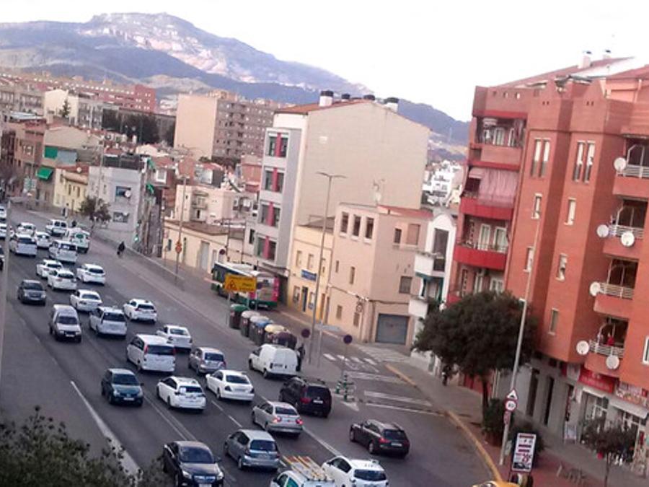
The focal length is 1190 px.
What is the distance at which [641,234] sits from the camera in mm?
45559

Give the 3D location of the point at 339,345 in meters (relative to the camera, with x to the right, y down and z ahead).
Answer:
(0.88, 6.02, 70.26)

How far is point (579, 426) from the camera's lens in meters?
48.1

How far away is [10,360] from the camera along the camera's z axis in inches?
1915

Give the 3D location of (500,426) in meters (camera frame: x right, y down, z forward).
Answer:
(6.78, 7.07, 45.61)

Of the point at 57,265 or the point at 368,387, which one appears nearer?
the point at 368,387

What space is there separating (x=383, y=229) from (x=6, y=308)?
2376 cm

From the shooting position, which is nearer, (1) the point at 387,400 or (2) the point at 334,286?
(1) the point at 387,400

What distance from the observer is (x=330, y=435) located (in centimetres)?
4361

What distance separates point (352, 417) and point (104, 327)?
607 inches

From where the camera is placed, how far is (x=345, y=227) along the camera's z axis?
256 feet

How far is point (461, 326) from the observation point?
4900cm

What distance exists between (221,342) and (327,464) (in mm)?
28651

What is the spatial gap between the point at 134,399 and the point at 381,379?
1909 centimetres

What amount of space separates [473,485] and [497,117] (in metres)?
24.9

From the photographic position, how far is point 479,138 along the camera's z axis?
60.4m

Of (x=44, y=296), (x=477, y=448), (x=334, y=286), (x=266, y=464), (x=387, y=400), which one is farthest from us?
(x=334, y=286)

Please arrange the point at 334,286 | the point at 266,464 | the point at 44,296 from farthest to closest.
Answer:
1. the point at 334,286
2. the point at 44,296
3. the point at 266,464

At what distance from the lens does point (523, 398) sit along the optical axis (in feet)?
174

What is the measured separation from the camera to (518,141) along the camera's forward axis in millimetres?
57472

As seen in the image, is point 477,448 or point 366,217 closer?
point 477,448

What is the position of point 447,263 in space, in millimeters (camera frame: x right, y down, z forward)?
(6527, 1072, 62820)

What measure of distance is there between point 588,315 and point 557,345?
6.17 feet
